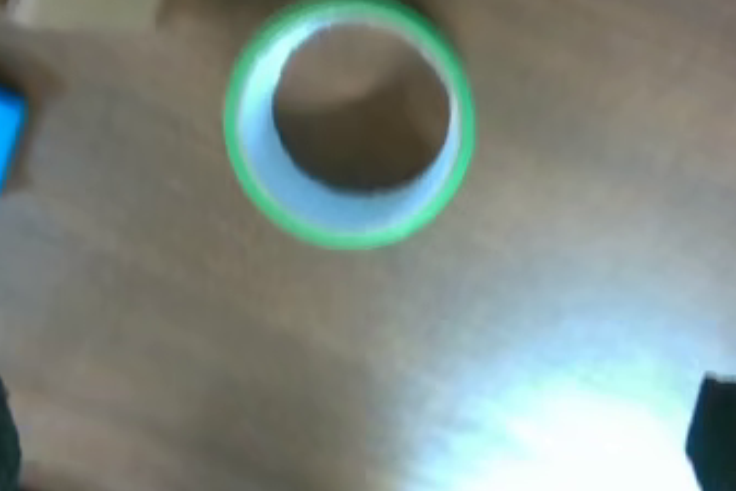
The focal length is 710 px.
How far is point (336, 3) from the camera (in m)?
0.279
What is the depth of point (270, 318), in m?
0.331
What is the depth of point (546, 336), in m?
0.320
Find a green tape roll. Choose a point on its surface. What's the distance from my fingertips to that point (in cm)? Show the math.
Where the fingertips would meet: pixel (358, 412), depth ≈ 9.5 cm
Green tape roll: pixel (334, 218), depth ≈ 28.6 cm
Ahead = object depth - fingertip depth = 28.6 - 9.5 = 19.1 cm
Right of the fingertips ≈ -1.0 cm
Down from the fingertips ≈ -0.8 cm
Straight-line distance = √(ahead² + right² + down²) = √(19.1² + (-1.0)² + (-0.8)²) = 19.1 cm
